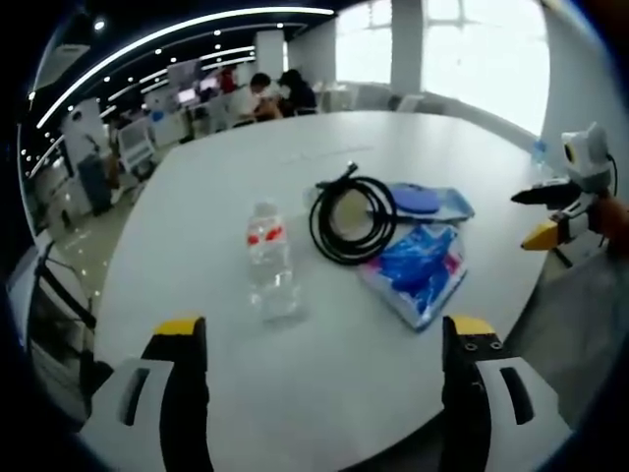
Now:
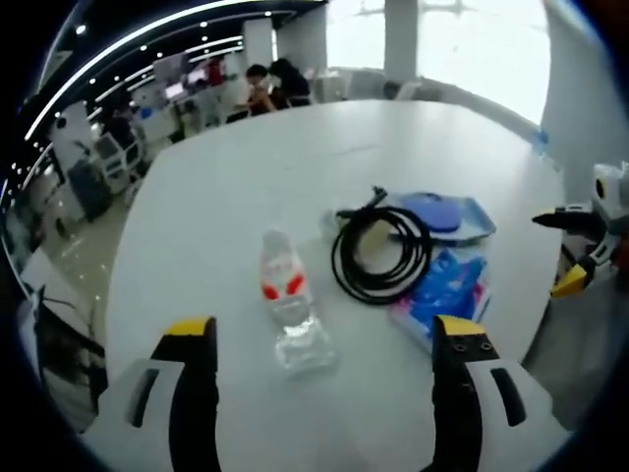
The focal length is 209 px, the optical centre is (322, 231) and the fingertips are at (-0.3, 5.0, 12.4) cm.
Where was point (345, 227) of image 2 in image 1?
[321, 196]
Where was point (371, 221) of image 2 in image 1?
[344, 191]
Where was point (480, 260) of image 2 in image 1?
[450, 232]
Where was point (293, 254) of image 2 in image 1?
[276, 216]
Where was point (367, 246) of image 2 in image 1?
[342, 216]
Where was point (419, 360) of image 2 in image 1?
[388, 319]
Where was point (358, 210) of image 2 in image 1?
[334, 182]
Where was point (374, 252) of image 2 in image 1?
[352, 225]
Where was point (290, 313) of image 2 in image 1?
[268, 268]
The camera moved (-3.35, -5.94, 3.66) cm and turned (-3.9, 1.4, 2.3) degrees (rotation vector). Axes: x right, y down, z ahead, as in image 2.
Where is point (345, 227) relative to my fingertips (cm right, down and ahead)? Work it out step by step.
Match in image 1: (321, 196)
Lens distortion: small
With the camera's turn undone = (321, 196) rotated by (3.9, -1.4, -2.3) degrees = (314, 181)
Disparity in y = 181 - 227 = -46 px
Pixels from centre = 181 - 231 = -50 px
Depth = (focal length · move down - pixels from centre · move ahead) / disparity = (209 · (-5.94) - (-50) · 3.66) / (-46) = (-1241.46 - (-183)) / (-46) = -1058.46 / (-46) = 23.0 cm
Right of the camera = (x - centre x) · depth / focal length = (345 - 322) · 23.0 / 209 = 2.5 cm
Down from the camera = (y - centre y) · depth / focal length = (227 - 231) · 23.0 / 209 = -0.4 cm
Offset = (right, down, depth) - fingertips = (2.5, -0.4, 23.0) - (-0.3, 5.0, 12.4) = (2.8, -5.4, 10.6) cm
Would the fingertips close on that exact spot? no
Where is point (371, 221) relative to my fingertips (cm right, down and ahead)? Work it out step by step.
Match in image 1: (344, 191)
Lens distortion: small
With the camera's turn undone = (344, 191) rotated by (3.9, -1.4, -2.3) degrees = (337, 175)
Disparity in y = 175 - 221 = -46 px
Pixels from centre = 175 - 231 = -56 px
Depth = (focal length · move down - pixels from centre · move ahead) / disparity = (209 · (-5.94) - (-56) · 3.66) / (-46) = (-1241.46 - (-204.96)) / (-46) = -1036.5 / (-46) = 22.5 cm
Right of the camera = (x - centre x) · depth / focal length = (371 - 322) · 22.5 / 209 = 5.3 cm
Down from the camera = (y - centre y) · depth / focal length = (221 - 231) · 22.5 / 209 = -1.1 cm
Offset = (right, down, depth) - fingertips = (5.3, -1.1, 22.5) - (-0.3, 5.0, 12.4) = (5.6, -6.1, 10.1) cm
Would the fingertips close on that exact spot? no
